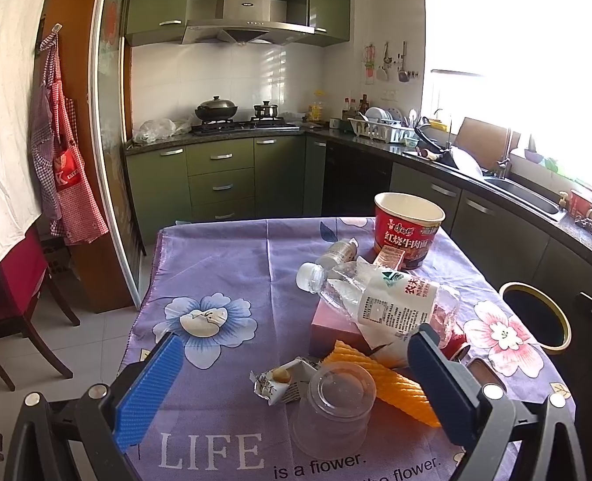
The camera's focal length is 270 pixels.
How far apart are the spot at pixel (379, 187) and the spot at pixel (212, 189) in real space, point to point in centimeters? Return JSON.
Answer: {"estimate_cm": 111}
How far apart are the spot at pixel (327, 119) and the spot at pixel (179, 65) in real space, point to point in centimeters? Return JSON.
Answer: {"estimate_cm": 141}
How far apart are the spot at pixel (285, 367) and the spot at pixel (155, 129) in real space, point to point in centimeters? Return JSON.
Answer: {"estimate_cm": 197}
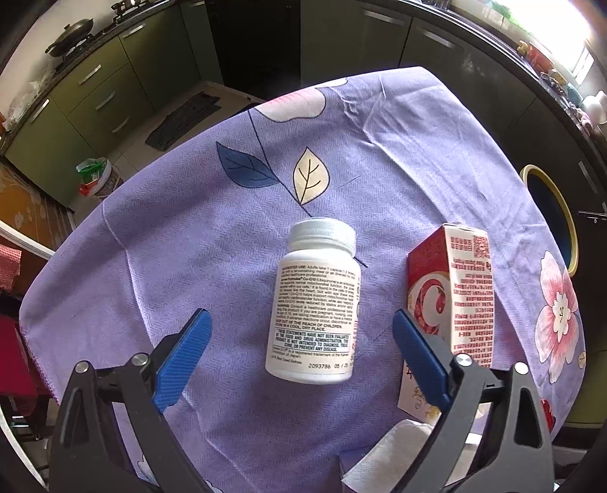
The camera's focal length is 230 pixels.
How far apart are the spot at pixel (132, 341) and the spot at pixel (373, 188) in real space, point to point in centimeters? Return JSON.
Answer: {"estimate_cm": 23}
How far apart are the spot at pixel (252, 446) and the spot at pixel (117, 247) in real space, point to point in centimeters? Return JSON.
Answer: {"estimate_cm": 18}
How far apart are the spot at pixel (398, 281) and the spot at pixel (324, 371) in real space, point to point in centimeters? Return JSON.
Answer: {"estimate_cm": 9}
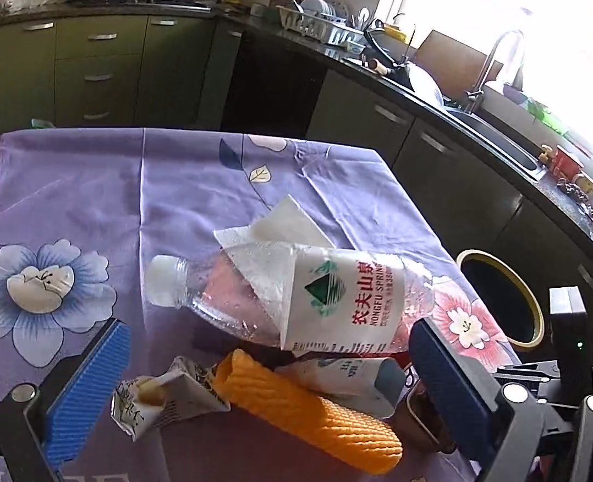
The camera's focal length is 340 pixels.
How far apart are the spot at pixel (170, 433) and the spot at pixel (303, 184) in real space, point to point in centimeters? Return JSON.
Answer: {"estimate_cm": 38}
How far apart are the spot at pixel (530, 350) and the spot at pixel (275, 54) in real space, point to point in centimeters? Return JSON.
Answer: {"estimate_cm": 139}
How far apart are the spot at pixel (308, 361) and the spot at pixel (192, 122) in real space, point to point in centimeters? Return JSON.
Answer: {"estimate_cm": 200}
